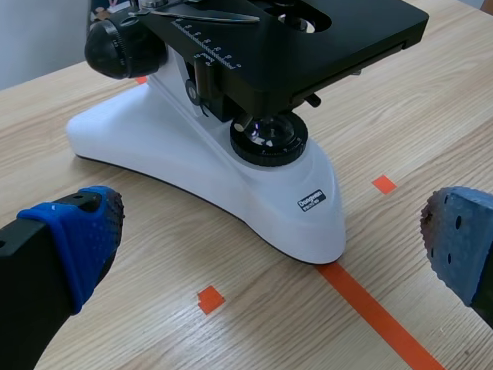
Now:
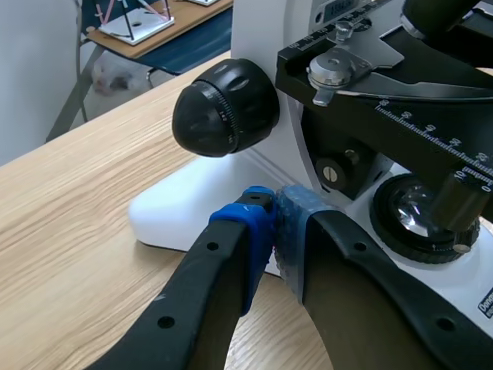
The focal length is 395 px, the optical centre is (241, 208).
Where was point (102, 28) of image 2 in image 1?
[110, 9]
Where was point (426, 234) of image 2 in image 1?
[260, 143]
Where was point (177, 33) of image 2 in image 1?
hidden
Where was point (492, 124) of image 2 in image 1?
[237, 34]
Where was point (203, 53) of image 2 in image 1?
hidden
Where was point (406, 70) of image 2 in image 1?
[206, 4]
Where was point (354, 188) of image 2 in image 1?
[210, 105]
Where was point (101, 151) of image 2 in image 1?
[64, 92]
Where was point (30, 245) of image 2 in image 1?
out of view
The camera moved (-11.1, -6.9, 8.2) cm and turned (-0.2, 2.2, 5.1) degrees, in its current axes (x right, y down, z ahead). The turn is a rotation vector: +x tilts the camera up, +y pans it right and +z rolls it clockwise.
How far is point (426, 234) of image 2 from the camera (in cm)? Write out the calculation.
In image 1: (260, 143)
Lens distortion: small
With the camera's turn undone = (260, 143) rotated by (0.2, -2.2, -5.1) degrees = (239, 141)
Disparity in x = 239 − 426 = -187 px
Pixels from centre = 239 − 241 = -2 px
Depth = (focal length × move right − pixels from centre × move ahead) / disparity = (395 × (-11.1) − (-2) × 8.2) / (-187) = (-4384.5 − (-16.4)) / (-187) = -4368.1 / (-187) = 23.4 cm
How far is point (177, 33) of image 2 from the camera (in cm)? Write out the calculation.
In image 1: hidden, so can't triangulate
Depth ≈ 109.4 cm
